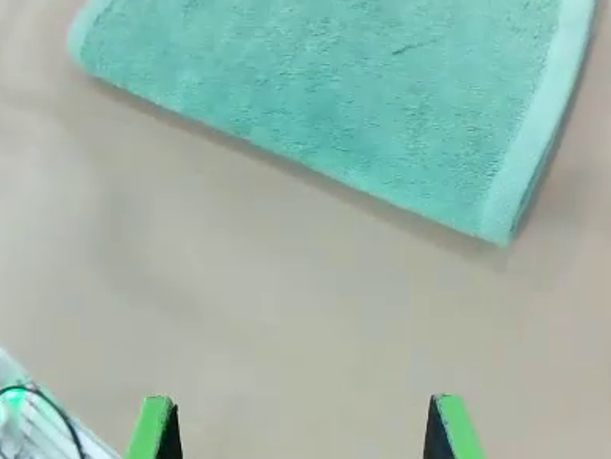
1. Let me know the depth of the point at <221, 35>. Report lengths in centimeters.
37.7 centimeters
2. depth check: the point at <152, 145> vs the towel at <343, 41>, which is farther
the point at <152, 145>
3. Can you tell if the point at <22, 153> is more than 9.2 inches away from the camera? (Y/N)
Y
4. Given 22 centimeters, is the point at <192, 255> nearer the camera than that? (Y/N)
N
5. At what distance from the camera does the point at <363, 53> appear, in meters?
0.334 meters
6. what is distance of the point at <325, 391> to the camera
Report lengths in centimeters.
34.9 centimeters
